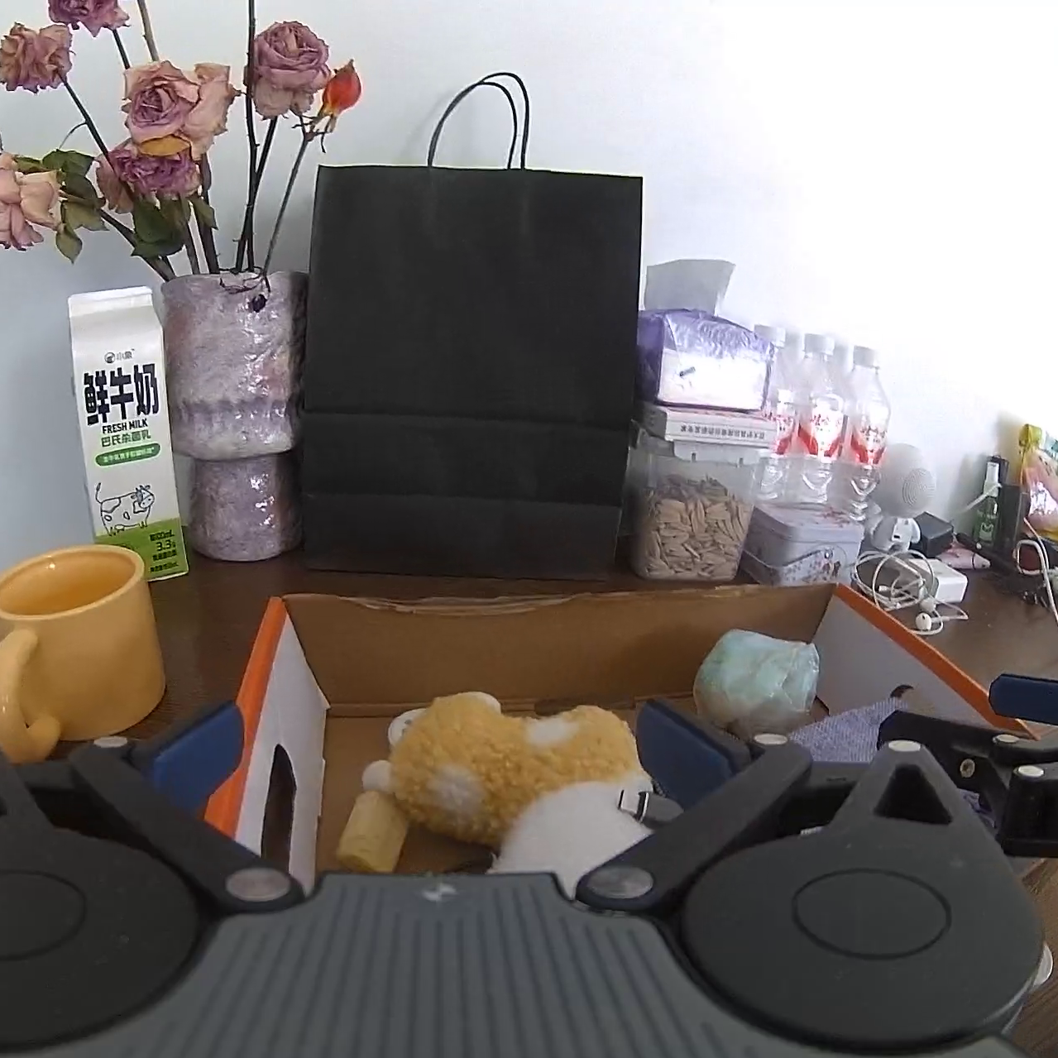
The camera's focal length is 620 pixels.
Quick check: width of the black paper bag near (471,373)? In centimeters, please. Around 25.5 cm
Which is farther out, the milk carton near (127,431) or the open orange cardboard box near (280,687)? The milk carton
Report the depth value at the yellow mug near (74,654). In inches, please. Around 10.2 in
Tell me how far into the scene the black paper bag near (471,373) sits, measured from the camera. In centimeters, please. Around 45.0 cm
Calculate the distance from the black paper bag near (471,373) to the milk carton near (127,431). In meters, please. Around 0.262 m
